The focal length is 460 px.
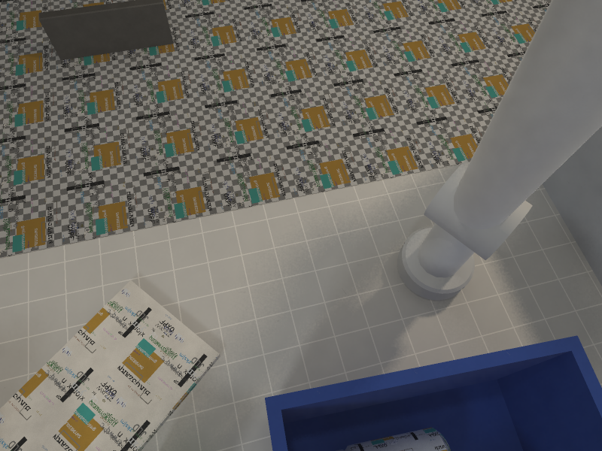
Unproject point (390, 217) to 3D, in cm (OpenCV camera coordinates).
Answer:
(13.3, -1.2, 68.5)

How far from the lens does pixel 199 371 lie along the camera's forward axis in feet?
1.84

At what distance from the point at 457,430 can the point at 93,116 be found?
1816 millimetres

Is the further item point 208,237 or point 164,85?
point 164,85

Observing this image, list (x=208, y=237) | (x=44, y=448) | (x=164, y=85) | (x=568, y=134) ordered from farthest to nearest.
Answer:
(x=164, y=85)
(x=208, y=237)
(x=44, y=448)
(x=568, y=134)

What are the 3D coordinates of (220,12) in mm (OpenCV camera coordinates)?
(-380, -1012, 2197)

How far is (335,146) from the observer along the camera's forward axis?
1864mm

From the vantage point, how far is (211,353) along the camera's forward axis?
57.1 cm

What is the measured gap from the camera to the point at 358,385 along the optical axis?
0.41 meters

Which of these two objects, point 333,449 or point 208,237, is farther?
point 208,237

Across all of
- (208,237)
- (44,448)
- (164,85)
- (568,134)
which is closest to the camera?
(568,134)

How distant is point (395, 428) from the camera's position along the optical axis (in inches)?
21.67

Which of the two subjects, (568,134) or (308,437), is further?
(308,437)

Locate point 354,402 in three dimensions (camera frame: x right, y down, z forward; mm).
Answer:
(55, 183, 477)

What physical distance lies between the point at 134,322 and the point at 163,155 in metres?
1.33

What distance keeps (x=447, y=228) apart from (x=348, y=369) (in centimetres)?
21.9

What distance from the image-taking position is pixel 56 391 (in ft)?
1.78

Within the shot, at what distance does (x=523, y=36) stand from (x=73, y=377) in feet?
7.83

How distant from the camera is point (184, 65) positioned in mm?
2031

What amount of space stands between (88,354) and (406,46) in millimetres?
2005

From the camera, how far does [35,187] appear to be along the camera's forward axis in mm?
1720

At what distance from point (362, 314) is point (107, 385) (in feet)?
1.07

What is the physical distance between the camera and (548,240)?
0.68 metres
